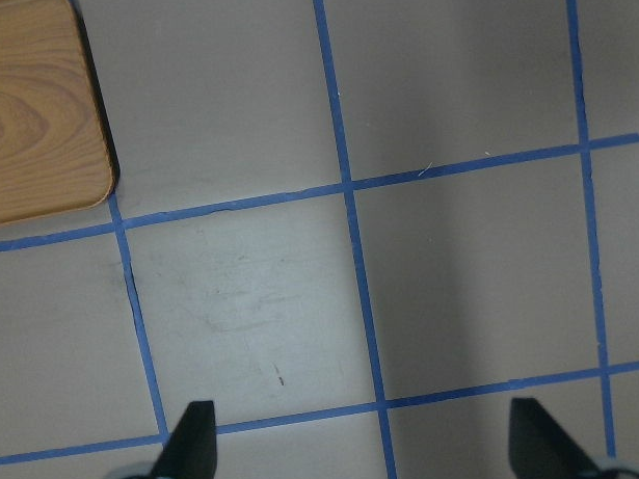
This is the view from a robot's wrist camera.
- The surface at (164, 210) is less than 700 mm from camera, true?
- yes
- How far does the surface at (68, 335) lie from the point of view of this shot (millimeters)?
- The camera is 519 mm from the surface at (68, 335).
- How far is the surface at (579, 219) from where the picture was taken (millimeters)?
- The surface at (579, 219) sits about 489 mm away.
